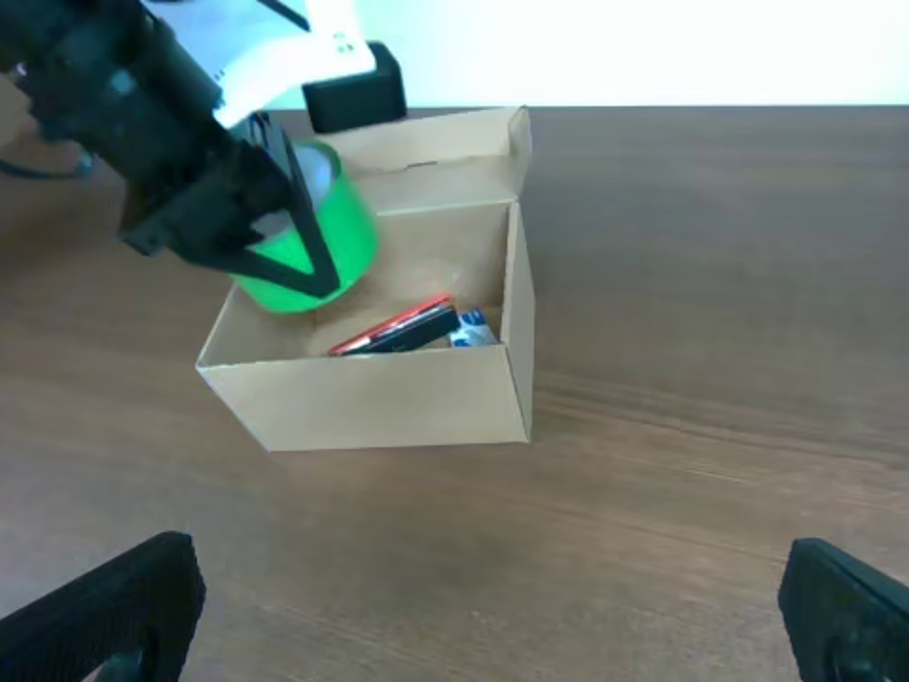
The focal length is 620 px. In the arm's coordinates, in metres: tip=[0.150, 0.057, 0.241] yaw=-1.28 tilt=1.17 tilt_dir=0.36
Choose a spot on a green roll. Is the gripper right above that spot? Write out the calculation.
Green roll: at (339, 209)
Where the gripper would land: below the image
Error right in the image: about -0.102 m
Error up in the image: about 0.236 m
Image right, in the arm's axes = (cos(yaw), sin(yaw)) = (cos(-1.28), sin(-1.28)) = (0.287, -0.958)
Image up, in the arm's axes = (-sin(yaw), cos(yaw)) = (0.958, 0.287)
Move = error right * image right + error up * image up = -0.102 * (0.287, -0.958) + 0.236 * (0.958, 0.287) = (0.197, 0.165) m
Goal = tip + move = (0.150, 0.057) + (0.197, 0.165) = (0.347, 0.222) m
Length of the move = sqrt(0.197^2 + 0.165^2) = 0.257 m
Lined up (within 0.02 m)? 0.257 >= 0.02, so no
